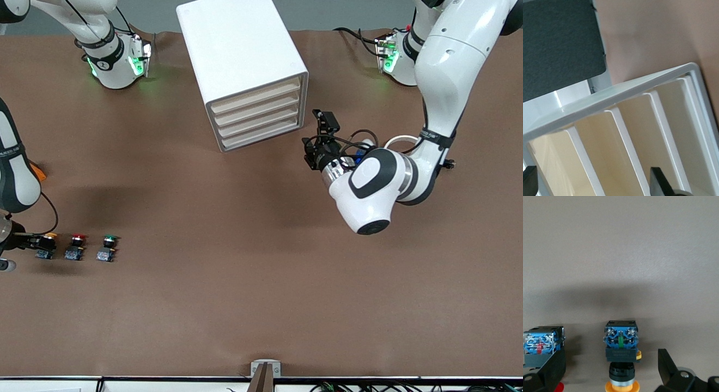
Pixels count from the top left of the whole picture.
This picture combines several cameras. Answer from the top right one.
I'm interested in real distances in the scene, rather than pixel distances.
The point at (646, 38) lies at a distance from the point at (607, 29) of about 0.212 metres.
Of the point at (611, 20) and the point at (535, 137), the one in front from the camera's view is the point at (535, 137).
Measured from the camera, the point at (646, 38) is 0.427 metres away.
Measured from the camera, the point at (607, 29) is 0.598 metres away.
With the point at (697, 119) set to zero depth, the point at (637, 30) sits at 0.119 metres.
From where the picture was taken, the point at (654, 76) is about 0.318 metres away.
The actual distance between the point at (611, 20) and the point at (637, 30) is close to 0.144 metres.
